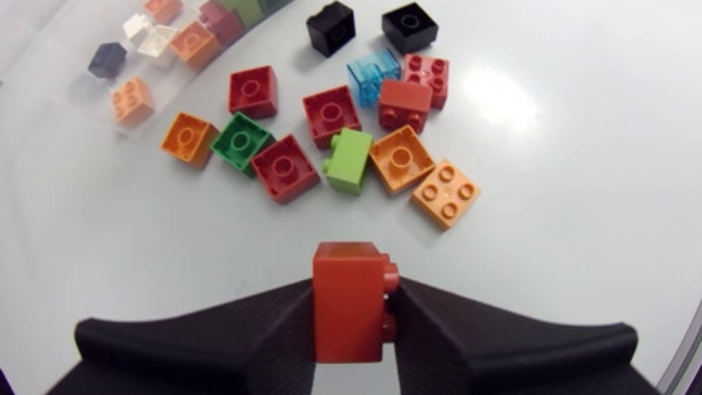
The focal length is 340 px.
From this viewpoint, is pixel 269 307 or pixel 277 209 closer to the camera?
pixel 269 307

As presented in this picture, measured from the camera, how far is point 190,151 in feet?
0.736

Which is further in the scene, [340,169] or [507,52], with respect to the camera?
[507,52]

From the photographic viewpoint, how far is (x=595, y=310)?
0.189 metres

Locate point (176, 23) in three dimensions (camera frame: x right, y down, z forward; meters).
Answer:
(-0.123, -0.122, 0.192)

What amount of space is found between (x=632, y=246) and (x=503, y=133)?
143mm

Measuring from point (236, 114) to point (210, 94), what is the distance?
0.055 metres

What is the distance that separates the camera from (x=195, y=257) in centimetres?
22.0

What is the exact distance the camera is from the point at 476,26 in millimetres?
246

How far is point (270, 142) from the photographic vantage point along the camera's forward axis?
8.55 inches

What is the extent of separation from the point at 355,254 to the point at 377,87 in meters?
0.152

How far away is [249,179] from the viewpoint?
0.752ft

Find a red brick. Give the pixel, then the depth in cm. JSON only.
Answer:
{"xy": [351, 301], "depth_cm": 8.8}

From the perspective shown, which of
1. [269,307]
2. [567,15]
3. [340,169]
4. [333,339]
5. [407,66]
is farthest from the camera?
[567,15]

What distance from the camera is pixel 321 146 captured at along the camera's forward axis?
22.0 centimetres

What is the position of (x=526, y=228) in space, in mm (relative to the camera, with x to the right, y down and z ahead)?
(119, 22, 207)

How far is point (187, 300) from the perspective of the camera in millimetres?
214

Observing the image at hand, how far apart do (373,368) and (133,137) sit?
0.863ft
